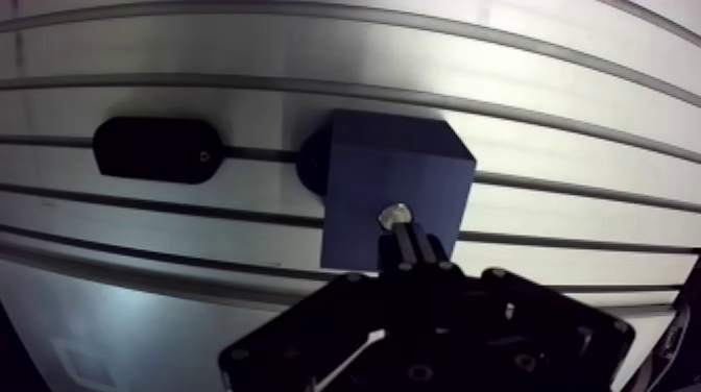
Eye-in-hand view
Question: Tell me the distance from the viewpoint to the surface at [238, 226]. Round it.
Answer: 0.30m.

Question: Please report the distance between the lens and the slotted table at [584, 136]. Round it.
Answer: 0.25m.

Question: How much distance lies between the surface at [630, 311] and the surface at [147, 203], point to point? Round it.
Answer: 0.49m.

Question: Check whether the distance from the camera to the surface at [671, 104] is below 0.2m.
Answer: No.

Question: Tell which is farther away: the surface at [460, 154] or the surface at [629, 135].
Answer: The surface at [629, 135].

Question: What's the as-the-crow-flies distance from the slotted table at [584, 136] to the surface at [460, 154]? Round it.
Answer: 0.14m.

